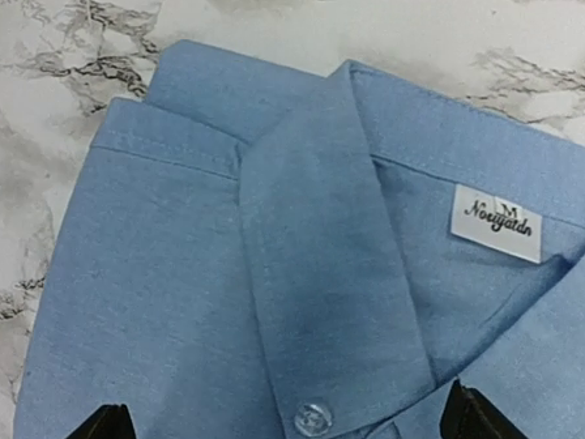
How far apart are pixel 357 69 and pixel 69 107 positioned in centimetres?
13.4

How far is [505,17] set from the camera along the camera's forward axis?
17.6cm

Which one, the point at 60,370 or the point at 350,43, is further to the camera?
the point at 350,43

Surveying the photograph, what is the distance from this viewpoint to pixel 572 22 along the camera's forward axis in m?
0.172

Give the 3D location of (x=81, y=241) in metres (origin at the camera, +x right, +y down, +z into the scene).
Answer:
(-0.076, 0.008, 0.150)

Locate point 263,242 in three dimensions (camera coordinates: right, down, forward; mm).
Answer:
(-9, 7, 142)

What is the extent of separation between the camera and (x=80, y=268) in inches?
5.84

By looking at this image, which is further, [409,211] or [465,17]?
[465,17]

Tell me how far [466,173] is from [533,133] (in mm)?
32

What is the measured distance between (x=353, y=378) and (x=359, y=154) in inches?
2.70

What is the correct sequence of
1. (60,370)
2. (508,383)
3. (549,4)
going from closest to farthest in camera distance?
(508,383) → (60,370) → (549,4)

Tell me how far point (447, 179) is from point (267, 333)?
7.5 cm

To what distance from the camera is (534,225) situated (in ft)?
0.436

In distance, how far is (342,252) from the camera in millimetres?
136

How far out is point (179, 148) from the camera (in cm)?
15.1

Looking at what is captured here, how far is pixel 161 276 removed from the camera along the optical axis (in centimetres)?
14.5

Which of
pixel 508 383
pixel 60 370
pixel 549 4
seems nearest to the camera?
pixel 508 383

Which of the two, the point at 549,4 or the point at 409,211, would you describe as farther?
the point at 549,4

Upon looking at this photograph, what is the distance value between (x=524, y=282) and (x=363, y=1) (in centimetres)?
13.5

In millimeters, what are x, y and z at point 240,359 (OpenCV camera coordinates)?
(-16, 45, 139)

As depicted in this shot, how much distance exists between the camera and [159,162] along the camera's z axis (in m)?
0.151

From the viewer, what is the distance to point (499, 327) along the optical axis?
126 mm

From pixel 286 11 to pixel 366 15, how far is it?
0.035 meters
